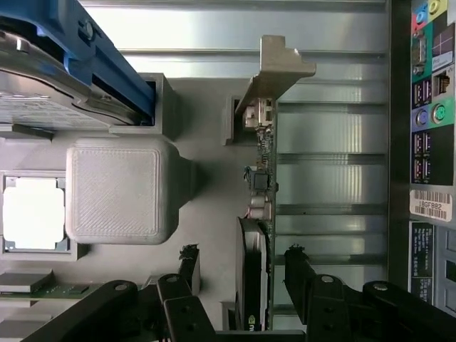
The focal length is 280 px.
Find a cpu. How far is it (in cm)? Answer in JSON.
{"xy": [28, 213], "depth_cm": 19.7}
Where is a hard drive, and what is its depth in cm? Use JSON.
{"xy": [43, 107], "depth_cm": 12.7}
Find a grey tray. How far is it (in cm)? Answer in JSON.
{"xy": [207, 178], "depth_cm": 21.4}
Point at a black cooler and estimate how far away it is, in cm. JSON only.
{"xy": [251, 275], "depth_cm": 13.8}
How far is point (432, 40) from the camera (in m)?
0.181
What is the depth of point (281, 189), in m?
0.219
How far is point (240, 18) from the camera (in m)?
0.217
